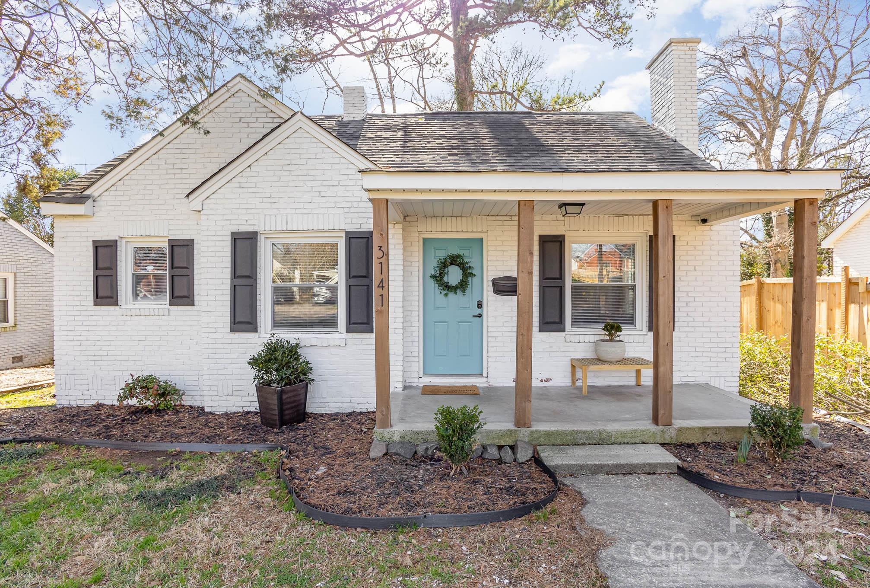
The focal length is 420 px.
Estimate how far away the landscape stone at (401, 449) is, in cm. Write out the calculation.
Edges: (387, 445), (415, 452)
Physical size ~ 27.6 cm
Size in pixels = sqrt((415 - 387)**2 + (452 - 445)**2) = 29 px
Depth = focal length * physical size / size in pixels = 420 * 27.6 / 29 = 399.7 cm
